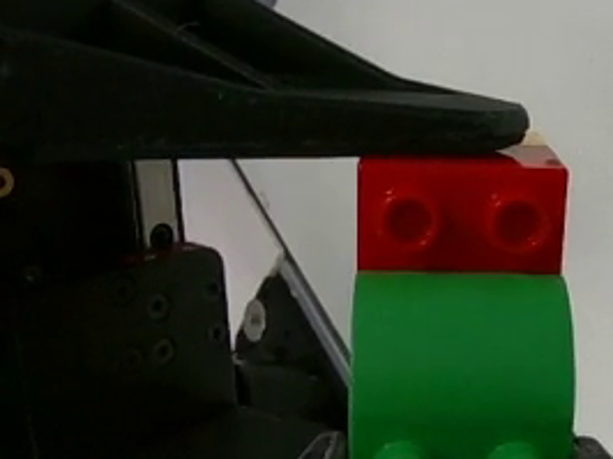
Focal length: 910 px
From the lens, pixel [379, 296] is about 0.133 m away.
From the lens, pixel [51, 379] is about 0.181 m away.
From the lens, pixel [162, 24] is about 0.171 m away.
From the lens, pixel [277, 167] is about 0.666 m away.
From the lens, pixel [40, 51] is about 0.141 m away.
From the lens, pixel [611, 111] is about 0.421 m away.
